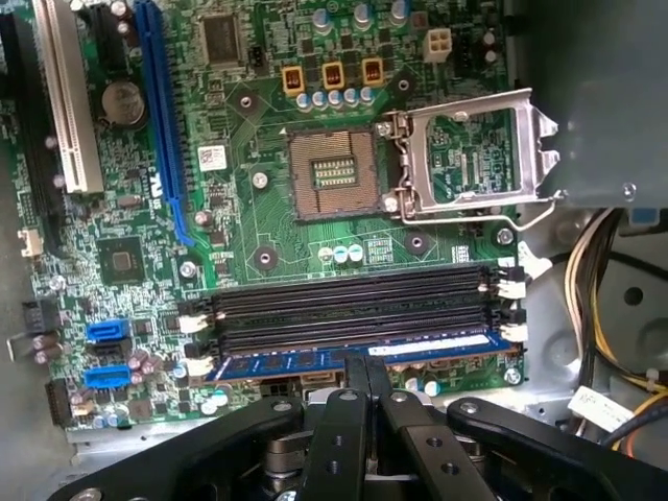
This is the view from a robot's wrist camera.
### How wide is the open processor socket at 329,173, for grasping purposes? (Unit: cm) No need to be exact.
My estimate is 4 cm.

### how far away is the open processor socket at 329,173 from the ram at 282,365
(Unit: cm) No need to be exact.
Around 9 cm, point to point.

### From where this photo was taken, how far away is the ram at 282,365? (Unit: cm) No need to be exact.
I'd estimate 19 cm.

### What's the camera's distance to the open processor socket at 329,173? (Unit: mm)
I'd estimate 199 mm.

